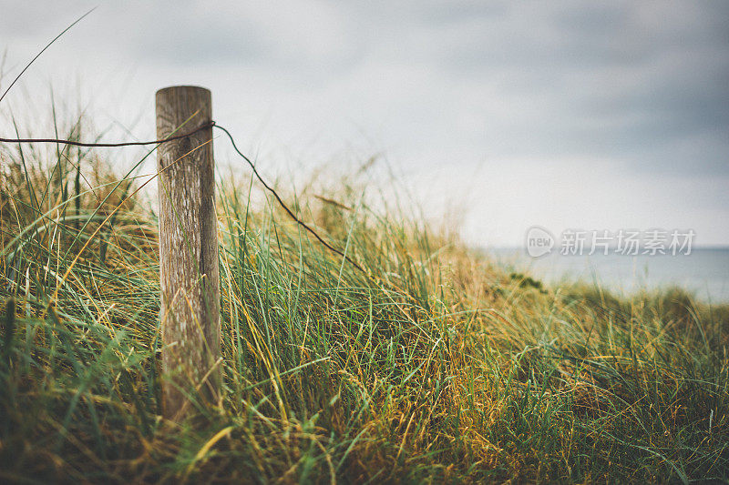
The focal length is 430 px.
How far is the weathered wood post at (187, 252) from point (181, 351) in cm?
17.7 centimeters
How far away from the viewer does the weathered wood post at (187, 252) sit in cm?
77.4 centimeters
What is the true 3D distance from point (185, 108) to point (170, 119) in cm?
3.3 centimeters
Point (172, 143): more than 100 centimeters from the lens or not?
no
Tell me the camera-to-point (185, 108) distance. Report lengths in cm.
76.3 centimeters
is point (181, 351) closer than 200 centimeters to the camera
yes
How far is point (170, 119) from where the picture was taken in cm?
76.5 centimeters
